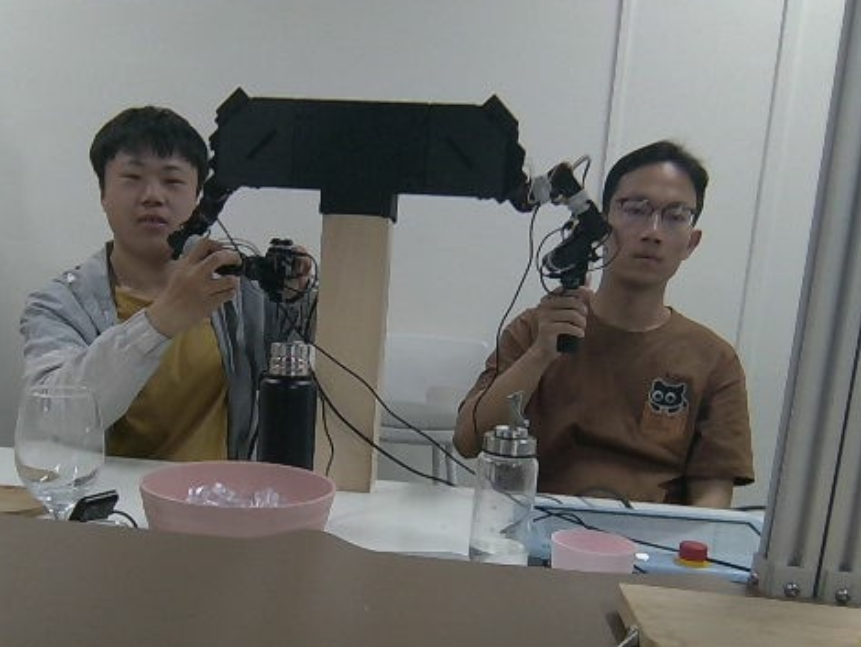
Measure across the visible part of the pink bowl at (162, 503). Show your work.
True span ≈ 17.8 cm
Edges: (141, 498), (332, 498)
Span in pixels = 332 - 141 = 191 px
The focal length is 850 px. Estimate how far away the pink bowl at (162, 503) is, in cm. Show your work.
Distance = focal length * true span / span in pixels = 850 * 17.8 / 191 = 79.2 cm
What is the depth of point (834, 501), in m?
0.557
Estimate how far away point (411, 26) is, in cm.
234.0
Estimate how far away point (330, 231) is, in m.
1.194
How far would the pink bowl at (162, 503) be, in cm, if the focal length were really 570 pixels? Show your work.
Distance = focal length * true span / span in pixels = 570 * 17.8 / 191 = 53.1 cm
